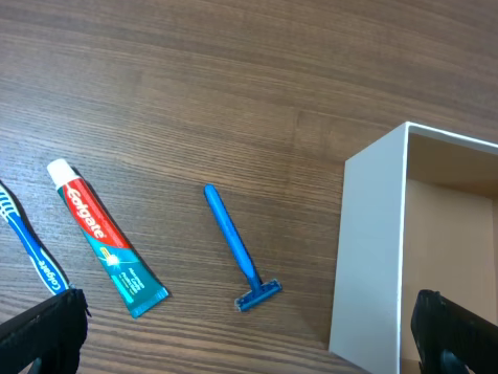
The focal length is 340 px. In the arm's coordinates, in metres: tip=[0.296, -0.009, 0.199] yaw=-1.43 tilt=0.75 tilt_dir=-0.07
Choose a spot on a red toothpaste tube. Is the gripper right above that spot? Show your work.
Red toothpaste tube: pixel (142, 291)
Going straight down, the gripper lands at: (202, 288)
Error right in the picture ≈ -0.049 m
Error up in the picture ≈ -0.002 m
Picture right, in the arm's axes = (cos(yaw), sin(yaw)) = (cos(-1.43), sin(-1.43)) = (0.140, -0.990)
Picture up, in the arm's axes = (-sin(yaw), cos(yaw)) = (0.990, 0.140)
Move = error right × picture right + error up × picture up = -0.049 × (0.140, -0.990) + (-0.002) × (0.990, 0.140) = (-0.009, 0.048) m
New position = tip + move = (0.296, -0.009) + (-0.009, 0.048) = (0.287, 0.039) m
Distance to move = √((-0.009)² + 0.048²) = 0.049 m
Lined up (within 0.02 m)? 0.049 ≥ 0.02, so no
